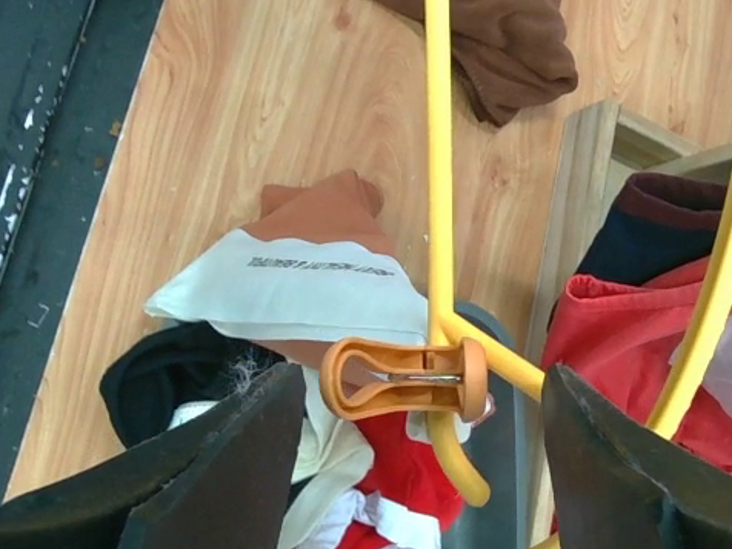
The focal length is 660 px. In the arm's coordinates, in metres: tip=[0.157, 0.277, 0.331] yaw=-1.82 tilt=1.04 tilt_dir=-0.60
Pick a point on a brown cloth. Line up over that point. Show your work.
Brown cloth: pixel (515, 68)
Where the gripper would land: (422, 380)
Gap right in the picture ~ 0.230 m
Gap up in the picture ~ 0.228 m
Picture right, in the arm's axes = (cos(yaw), sin(yaw)) = (cos(-1.82), sin(-1.82)) = (-0.247, -0.969)
Picture up, in the arm's axes = (-sin(yaw), cos(yaw)) = (0.969, -0.247)
Move = gap right * picture right + gap up * picture up = 0.230 * (-0.247, -0.969) + 0.228 * (0.969, -0.247) = (0.164, -0.279) m
Goal = tip + move = (0.157, 0.277) + (0.164, -0.279) = (0.321, -0.002) m
Distance to move = sqrt(0.164**2 + (-0.279)**2) = 0.324 m
Already lined up (within 0.02 m)? 0.324 >= 0.02, so no
